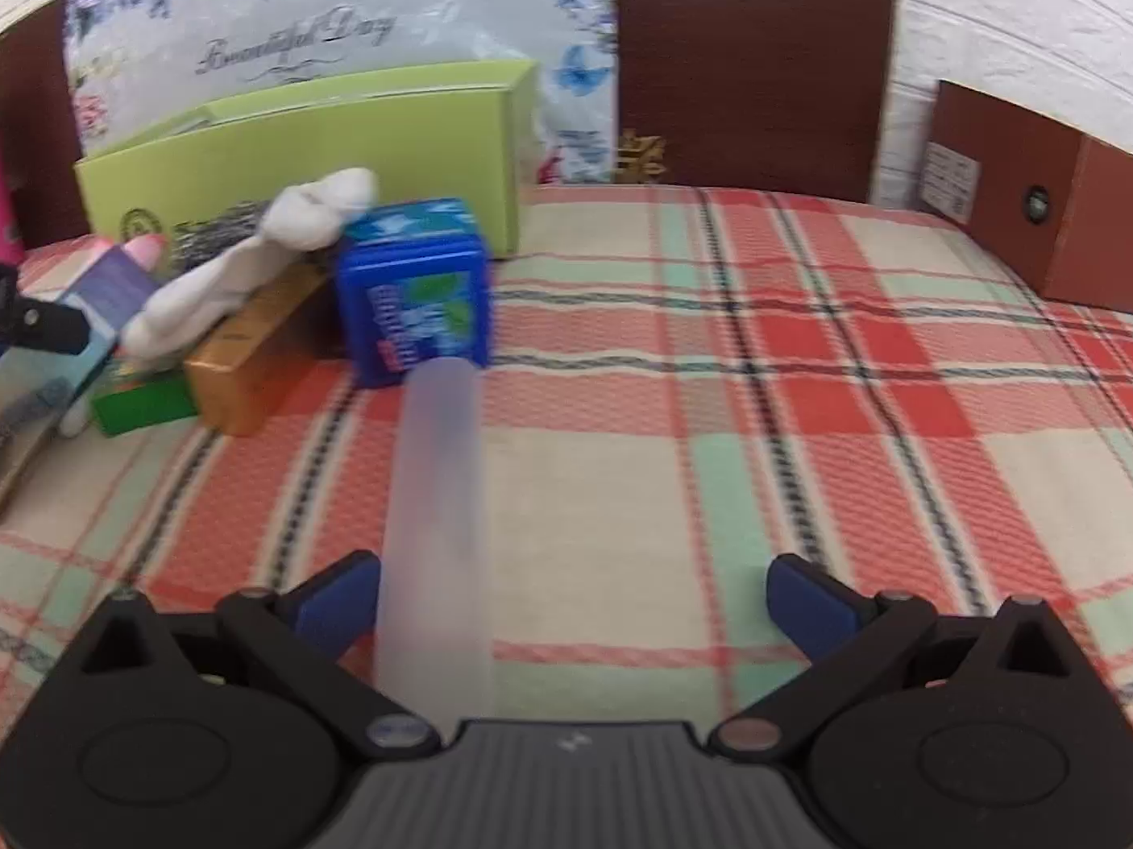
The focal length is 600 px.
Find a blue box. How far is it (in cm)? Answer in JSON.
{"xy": [419, 291], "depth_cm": 19.9}
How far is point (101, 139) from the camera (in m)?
0.372
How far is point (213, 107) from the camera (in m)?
0.371
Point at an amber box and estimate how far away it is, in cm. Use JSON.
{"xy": [258, 351], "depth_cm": 19.3}
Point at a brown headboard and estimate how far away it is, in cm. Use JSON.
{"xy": [749, 45], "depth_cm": 35.2}
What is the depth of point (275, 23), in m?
0.336
